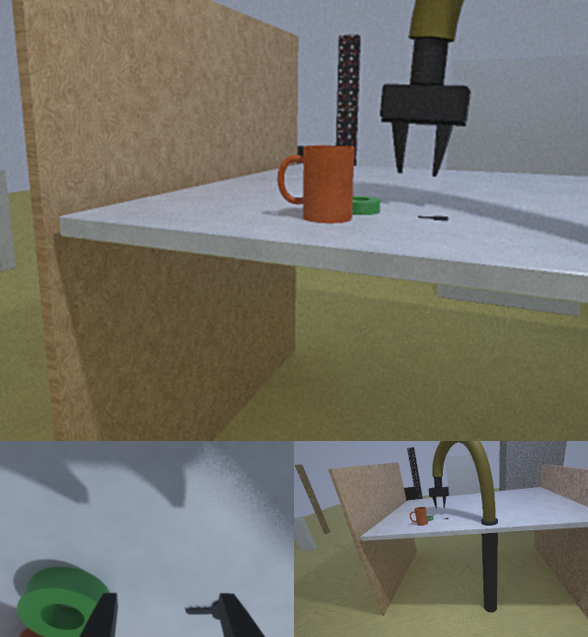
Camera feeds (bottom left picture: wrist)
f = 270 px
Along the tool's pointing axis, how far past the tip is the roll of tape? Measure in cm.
Approx. 3.8 centimetres.
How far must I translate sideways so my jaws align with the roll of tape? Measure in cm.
6.8 centimetres left.
